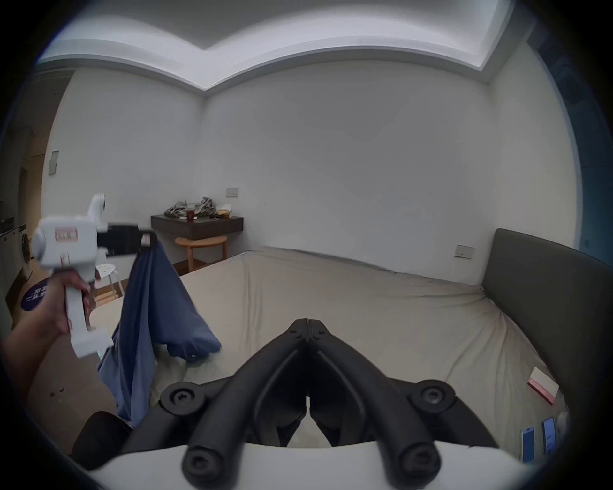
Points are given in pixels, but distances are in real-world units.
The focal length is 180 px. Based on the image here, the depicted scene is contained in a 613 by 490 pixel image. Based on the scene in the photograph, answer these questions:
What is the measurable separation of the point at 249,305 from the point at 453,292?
1.290 m

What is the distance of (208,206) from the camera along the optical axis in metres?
1.727

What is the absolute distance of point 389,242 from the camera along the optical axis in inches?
51.80

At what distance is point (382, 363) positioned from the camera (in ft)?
1.543

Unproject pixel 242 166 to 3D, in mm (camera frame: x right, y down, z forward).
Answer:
(-653, -808, 1673)

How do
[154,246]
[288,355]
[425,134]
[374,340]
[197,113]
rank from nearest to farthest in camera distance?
[288,355] → [154,246] → [374,340] → [425,134] → [197,113]

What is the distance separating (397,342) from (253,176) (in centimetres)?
172.5

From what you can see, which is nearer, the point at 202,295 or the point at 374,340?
the point at 374,340

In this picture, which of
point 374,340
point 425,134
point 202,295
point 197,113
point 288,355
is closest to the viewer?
point 288,355

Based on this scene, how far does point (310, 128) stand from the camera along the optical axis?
135.7 centimetres

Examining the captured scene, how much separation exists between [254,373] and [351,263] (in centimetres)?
141.9

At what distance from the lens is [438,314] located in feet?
2.380

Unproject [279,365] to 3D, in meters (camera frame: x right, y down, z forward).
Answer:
(-0.012, 0.052, 0.068)

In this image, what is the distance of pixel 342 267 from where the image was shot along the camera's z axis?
133.0 cm

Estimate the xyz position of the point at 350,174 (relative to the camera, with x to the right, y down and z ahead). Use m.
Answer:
(0.342, -0.552, 1.328)

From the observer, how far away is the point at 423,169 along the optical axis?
3.633ft

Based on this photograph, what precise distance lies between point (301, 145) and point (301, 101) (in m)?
0.462

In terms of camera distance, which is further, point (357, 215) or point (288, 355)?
point (357, 215)

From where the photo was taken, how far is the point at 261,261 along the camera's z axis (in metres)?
1.309

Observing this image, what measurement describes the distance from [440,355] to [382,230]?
39.54 inches

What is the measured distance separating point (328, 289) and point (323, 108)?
145.3 centimetres

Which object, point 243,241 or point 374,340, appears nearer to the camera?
point 374,340

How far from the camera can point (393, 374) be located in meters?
0.419
